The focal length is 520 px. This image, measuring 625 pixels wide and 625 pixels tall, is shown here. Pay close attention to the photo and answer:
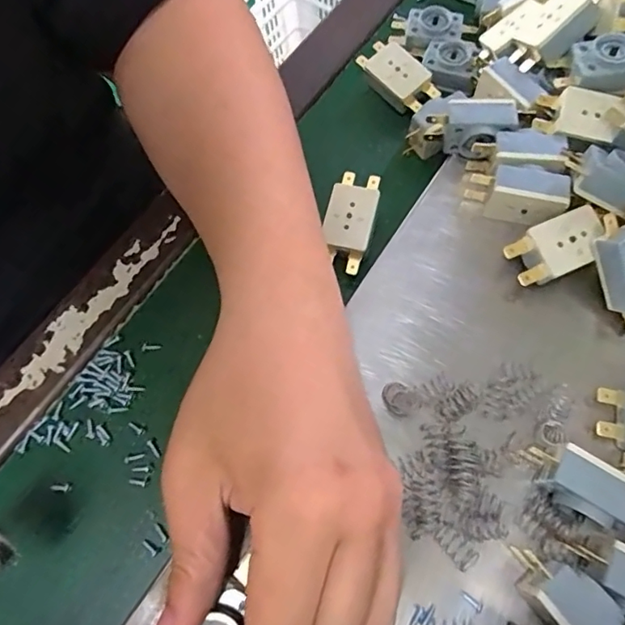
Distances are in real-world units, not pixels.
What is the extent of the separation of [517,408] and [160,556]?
177mm

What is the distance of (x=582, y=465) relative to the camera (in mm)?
208

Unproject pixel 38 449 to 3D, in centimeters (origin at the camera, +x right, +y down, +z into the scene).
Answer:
(-13.7, 6.7, 27.2)

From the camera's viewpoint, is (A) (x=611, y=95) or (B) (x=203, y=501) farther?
(A) (x=611, y=95)

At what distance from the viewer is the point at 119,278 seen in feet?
0.98

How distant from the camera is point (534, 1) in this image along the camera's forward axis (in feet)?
0.94

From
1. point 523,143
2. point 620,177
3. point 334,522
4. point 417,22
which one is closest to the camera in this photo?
point 334,522

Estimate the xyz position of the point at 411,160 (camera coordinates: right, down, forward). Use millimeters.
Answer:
(63, -96, 317)

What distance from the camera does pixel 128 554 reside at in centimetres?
25.1

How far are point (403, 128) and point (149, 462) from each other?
250 mm

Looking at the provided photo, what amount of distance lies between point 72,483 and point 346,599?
0.16 meters

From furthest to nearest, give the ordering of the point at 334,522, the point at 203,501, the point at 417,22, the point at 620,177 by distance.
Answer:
the point at 417,22, the point at 620,177, the point at 203,501, the point at 334,522

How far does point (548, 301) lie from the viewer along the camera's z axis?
267 millimetres

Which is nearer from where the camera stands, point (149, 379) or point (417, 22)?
point (149, 379)

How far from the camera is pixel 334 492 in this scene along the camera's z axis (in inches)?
6.40

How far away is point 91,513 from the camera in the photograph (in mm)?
260

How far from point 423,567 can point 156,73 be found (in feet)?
0.88

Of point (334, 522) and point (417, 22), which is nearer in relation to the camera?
point (334, 522)

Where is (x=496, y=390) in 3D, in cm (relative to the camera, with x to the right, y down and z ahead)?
(8.5, 3.6, 24.1)

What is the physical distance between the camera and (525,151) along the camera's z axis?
0.26 meters

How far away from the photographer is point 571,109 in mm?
262

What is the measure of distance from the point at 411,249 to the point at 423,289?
0.03 m

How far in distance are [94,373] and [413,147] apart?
22.5 centimetres
